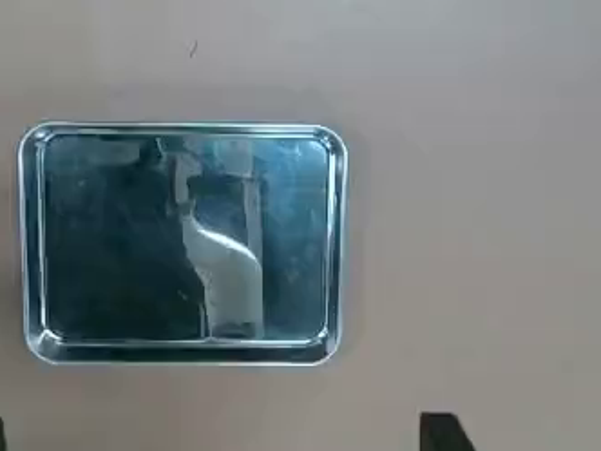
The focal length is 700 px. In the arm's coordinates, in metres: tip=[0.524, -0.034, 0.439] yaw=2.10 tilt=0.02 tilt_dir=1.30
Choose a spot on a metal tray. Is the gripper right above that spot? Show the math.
Metal tray: at (185, 243)
Going straight down, the gripper lands at: (243, 174)
Gap right in the image ≈ -0.049 m
Gap up in the image ≈ -0.058 m
Image right, in the arm's axes = (cos(yaw), sin(yaw)) = (cos(2.10), sin(2.10)) = (-0.505, 0.863)
Image up, in the arm's axes = (-sin(yaw), cos(yaw)) = (-0.863, -0.505)
Move = gap right × image right + gap up × image up = -0.049 × (-0.505, 0.863) + (-0.058) × (-0.863, -0.505) = (0.075, -0.013) m
Goal = tip + move = (0.524, -0.034) + (0.075, -0.013) = (0.599, -0.047) m
Distance to move = √(0.075² + (-0.013)²) = 0.076 m
Lined up (within 0.02 m)? 0.076 ≥ 0.02, so no
